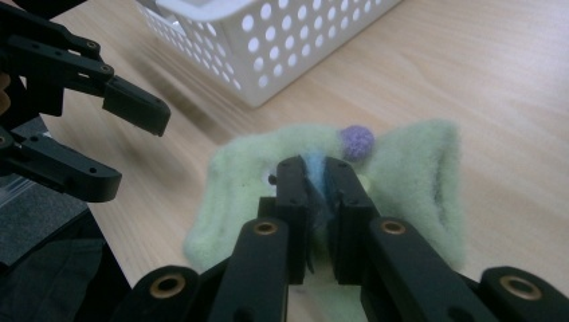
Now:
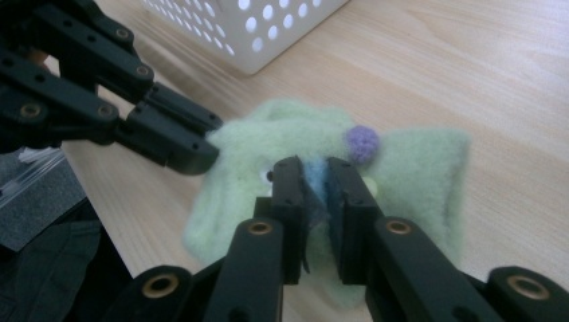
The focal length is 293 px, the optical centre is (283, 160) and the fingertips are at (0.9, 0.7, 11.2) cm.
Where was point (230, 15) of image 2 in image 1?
[239, 55]
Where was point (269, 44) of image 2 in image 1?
[273, 80]
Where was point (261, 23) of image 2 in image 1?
[267, 61]
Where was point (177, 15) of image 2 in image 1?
[187, 47]
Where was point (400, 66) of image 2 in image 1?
[395, 107]
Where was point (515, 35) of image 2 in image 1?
[498, 84]
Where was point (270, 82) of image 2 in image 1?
[274, 115]
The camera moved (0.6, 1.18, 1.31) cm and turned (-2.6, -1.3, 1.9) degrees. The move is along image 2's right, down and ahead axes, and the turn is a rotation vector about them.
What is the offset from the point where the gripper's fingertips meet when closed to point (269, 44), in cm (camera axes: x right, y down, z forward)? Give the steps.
In image 1: (273, 80)
Lens distortion: small
With the camera's turn undone = (273, 80) rotated by (2.6, 1.3, -1.9) degrees = (277, 66)
Shift in y = 66 - 44 = 22 px
Pixels from centre = 66 - 160 = -94 px
Depth = (focal length * move down - pixels from centre * move ahead) / shift = (293 * 1.18 - (-94) * 1.31) / 22 = (345.74 - (-123.14)) / 22 = 468.88 / 22 = 21.3 cm
Right of the camera = (x - centre x) * depth / focal length = (269 - 283) * 21.3 / 293 = -1.0 cm
Down from the camera = (y - centre y) * depth / focal length = (44 - 160) * 21.3 / 293 = -8.4 cm
From the fingertips = (right, down, depth) - fingertips = (-1.0, -8.4, 21.3) - (0.9, 0.7, 11.2) = (-1.9, -9.1, 10.1) cm
Between the fingers? no
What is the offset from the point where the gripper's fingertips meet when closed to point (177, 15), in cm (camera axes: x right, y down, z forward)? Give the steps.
In image 1: (187, 47)
Lens distortion: small
With the camera's turn undone = (187, 47) rotated by (2.6, 1.3, -1.9) degrees = (189, 36)
Shift in y = 36 - 15 = 21 px
Pixels from centre = 36 - 160 = -124 px
Depth = (focal length * move down - pixels from centre * move ahead) / shift = (293 * 1.18 - (-124) * 1.31) / 21 = (345.74 - (-162.44)) / 21 = 508.18 / 21 = 24.2 cm
Right of the camera = (x - centre x) * depth / focal length = (177 - 283) * 24.2 / 293 = -8.8 cm
Down from the camera = (y - centre y) * depth / focal length = (15 - 160) * 24.2 / 293 = -12.0 cm
From the fingertips = (right, down, depth) - fingertips = (-8.8, -12.0, 24.2) - (0.9, 0.7, 11.2) = (-9.7, -12.7, 13.0) cm
Between the fingers? no
